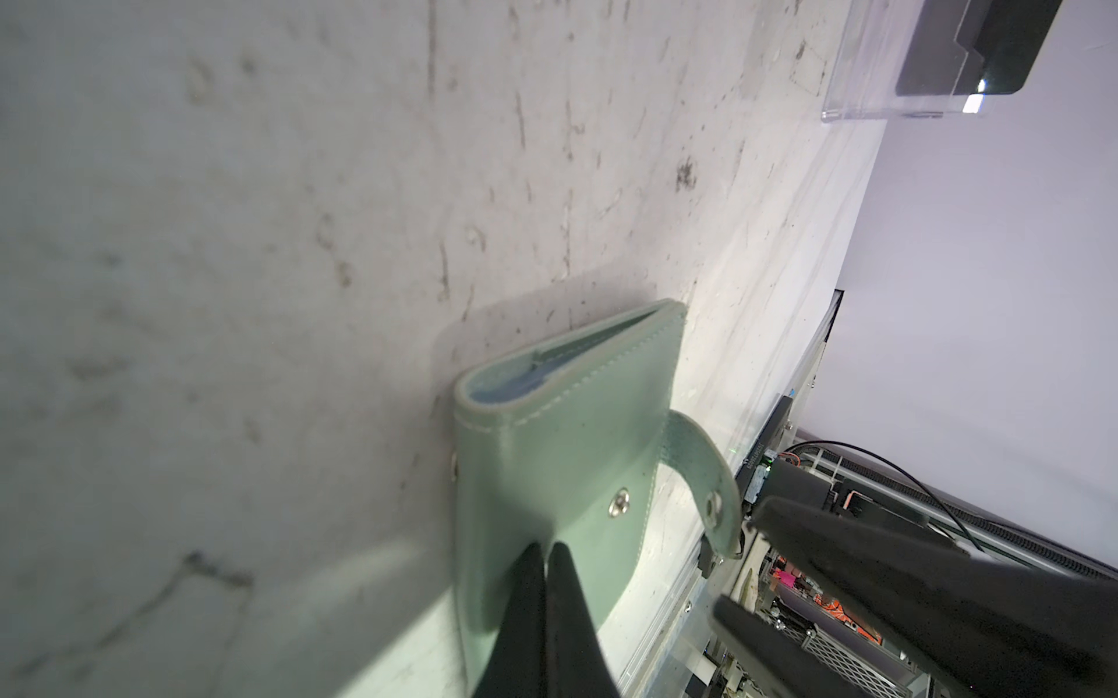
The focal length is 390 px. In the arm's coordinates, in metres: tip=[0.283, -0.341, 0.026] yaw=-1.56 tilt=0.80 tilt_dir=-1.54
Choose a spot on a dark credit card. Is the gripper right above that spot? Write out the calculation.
Dark credit card: at (968, 47)
Where the gripper would land: (531, 547)
Error right in the picture ≈ 0.263 m
Error up in the picture ≈ 0.124 m
Picture right, in the arm's axes = (cos(yaw), sin(yaw)) = (cos(-1.56), sin(-1.56)) = (0.011, -1.000)
Picture up, in the arm's axes = (-sin(yaw), cos(yaw)) = (1.000, 0.011)
Move = error right × picture right + error up × picture up = 0.263 × (0.011, -1.000) + 0.124 × (1.000, 0.011) = (0.127, -0.262) m
Target = tip + move = (0.283, -0.341) + (0.127, -0.262) = (0.410, -0.603) m
Length of the move = √(0.127² + (-0.262)²) = 0.291 m
Lined up (within 0.02 m)? 0.291 ≥ 0.02, so no
